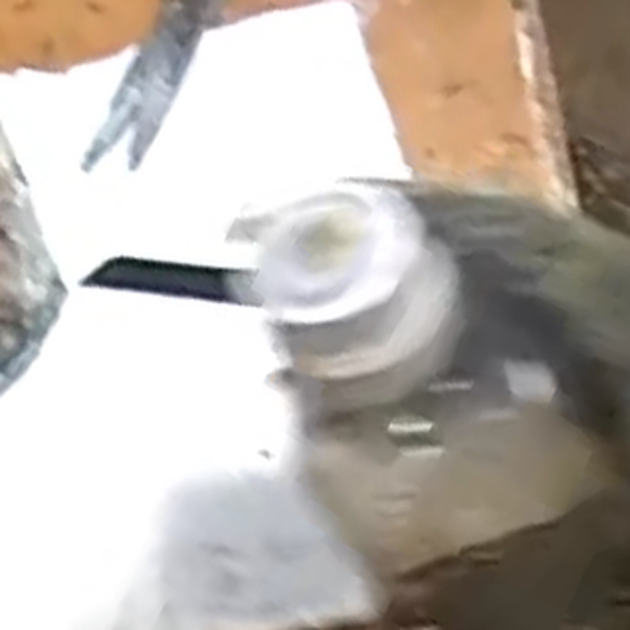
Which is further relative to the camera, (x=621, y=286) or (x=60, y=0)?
(x=60, y=0)

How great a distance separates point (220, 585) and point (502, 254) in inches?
9.45

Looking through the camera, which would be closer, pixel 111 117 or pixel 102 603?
pixel 102 603

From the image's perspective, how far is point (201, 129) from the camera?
2.010ft

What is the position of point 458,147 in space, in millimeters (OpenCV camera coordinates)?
(56, -65, 601)

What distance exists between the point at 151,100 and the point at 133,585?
214mm

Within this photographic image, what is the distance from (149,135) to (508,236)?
0.353 meters

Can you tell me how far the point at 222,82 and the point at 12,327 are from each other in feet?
0.510

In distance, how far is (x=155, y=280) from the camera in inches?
22.59

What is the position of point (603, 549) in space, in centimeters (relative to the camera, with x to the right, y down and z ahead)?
(4.8, 3.9, 26.9)

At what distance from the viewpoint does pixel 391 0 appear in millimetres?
653

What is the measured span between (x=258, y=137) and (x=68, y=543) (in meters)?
0.195

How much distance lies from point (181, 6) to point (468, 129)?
0.136m

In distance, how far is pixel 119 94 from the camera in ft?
2.054

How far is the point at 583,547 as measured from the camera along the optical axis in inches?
10.61

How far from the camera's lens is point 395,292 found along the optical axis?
25.3 cm

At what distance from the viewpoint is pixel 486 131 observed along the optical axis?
1.981 ft

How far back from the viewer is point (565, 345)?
0.277 meters

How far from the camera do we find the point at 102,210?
1.984ft

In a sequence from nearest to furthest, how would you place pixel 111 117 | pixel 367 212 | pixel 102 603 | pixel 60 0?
pixel 367 212
pixel 102 603
pixel 111 117
pixel 60 0

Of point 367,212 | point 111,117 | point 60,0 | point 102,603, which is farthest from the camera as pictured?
point 60,0

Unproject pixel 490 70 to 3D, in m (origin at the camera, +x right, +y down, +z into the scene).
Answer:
(0.070, -0.098, 0.613)
